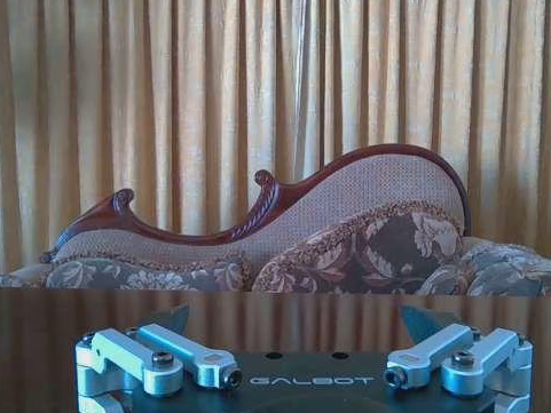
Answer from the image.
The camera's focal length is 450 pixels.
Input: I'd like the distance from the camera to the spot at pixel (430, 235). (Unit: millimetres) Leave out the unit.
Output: 1465
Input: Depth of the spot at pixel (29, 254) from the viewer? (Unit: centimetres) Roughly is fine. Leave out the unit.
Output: 236
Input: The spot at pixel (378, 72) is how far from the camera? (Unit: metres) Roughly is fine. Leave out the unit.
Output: 2.27
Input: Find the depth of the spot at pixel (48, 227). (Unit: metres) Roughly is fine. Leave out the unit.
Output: 2.36
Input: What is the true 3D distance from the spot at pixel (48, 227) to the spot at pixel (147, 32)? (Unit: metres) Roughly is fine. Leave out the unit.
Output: 1.14
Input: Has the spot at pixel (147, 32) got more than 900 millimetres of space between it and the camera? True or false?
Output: true
